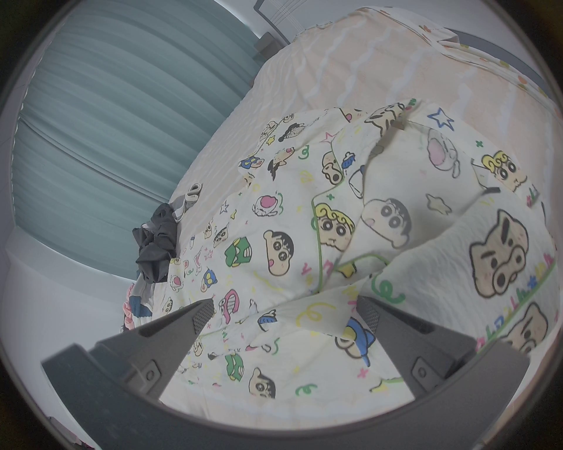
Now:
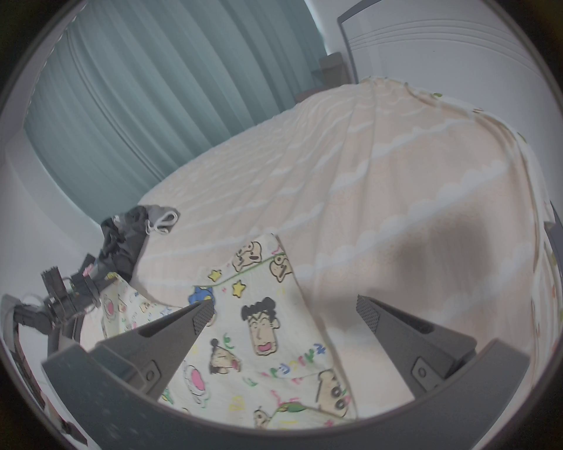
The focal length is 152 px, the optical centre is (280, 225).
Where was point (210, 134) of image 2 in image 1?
[193, 143]
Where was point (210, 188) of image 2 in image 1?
[219, 153]
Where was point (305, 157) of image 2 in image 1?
[277, 89]
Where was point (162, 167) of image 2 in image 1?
[163, 192]
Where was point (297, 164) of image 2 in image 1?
[274, 95]
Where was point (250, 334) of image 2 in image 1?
[289, 138]
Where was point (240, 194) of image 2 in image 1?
[245, 132]
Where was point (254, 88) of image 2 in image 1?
[213, 90]
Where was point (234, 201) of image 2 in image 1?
[243, 137]
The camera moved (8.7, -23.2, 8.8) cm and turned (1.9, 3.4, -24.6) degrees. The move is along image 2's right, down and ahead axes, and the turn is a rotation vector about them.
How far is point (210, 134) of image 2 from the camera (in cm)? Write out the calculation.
Match in image 1: (193, 143)
Lens distortion: too large to triangulate
Depth ~ 105.0 cm
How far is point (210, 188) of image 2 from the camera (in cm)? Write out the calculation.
Match in image 1: (219, 153)
Lens distortion: too large to triangulate
Depth ~ 46.0 cm
